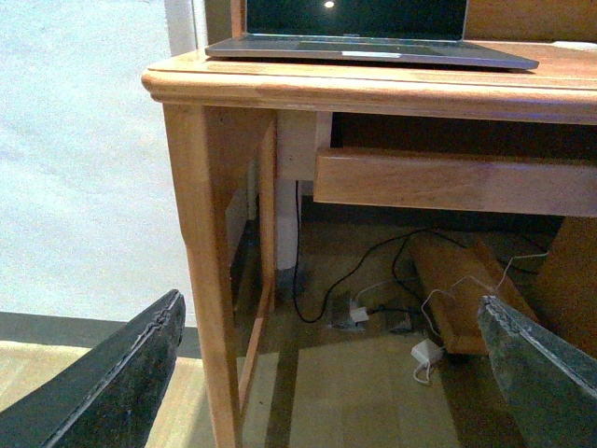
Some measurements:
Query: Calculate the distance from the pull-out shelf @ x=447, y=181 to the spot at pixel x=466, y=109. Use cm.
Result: About 6.2 centimeters apart.
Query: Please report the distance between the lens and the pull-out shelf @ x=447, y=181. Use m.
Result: 0.318 meters from the camera.
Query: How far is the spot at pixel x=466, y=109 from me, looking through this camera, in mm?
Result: Somewhere near 281 millimeters.
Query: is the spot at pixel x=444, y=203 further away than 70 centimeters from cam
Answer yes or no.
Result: No
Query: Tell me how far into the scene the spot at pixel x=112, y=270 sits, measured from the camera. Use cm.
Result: 77.5 centimeters, roughly.
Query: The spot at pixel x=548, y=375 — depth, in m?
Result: Depth: 0.077 meters.
